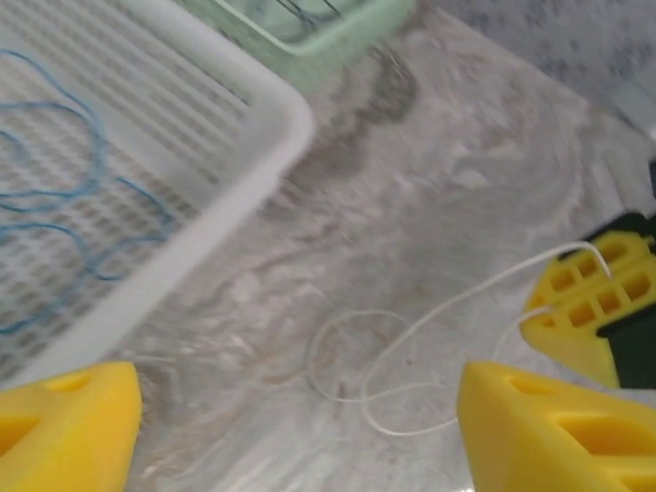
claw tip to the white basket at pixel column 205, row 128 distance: 0.257 m.
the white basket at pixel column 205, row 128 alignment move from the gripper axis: Left by 0.061 m and down by 0.025 m.
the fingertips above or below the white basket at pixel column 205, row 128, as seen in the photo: Below.
